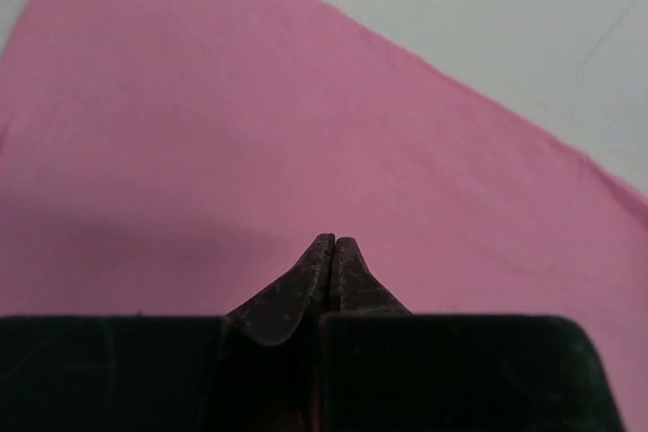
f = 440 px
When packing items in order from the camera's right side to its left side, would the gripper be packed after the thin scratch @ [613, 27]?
Yes
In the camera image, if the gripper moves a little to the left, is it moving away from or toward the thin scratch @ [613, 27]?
Away from
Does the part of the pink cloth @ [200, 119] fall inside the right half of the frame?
No
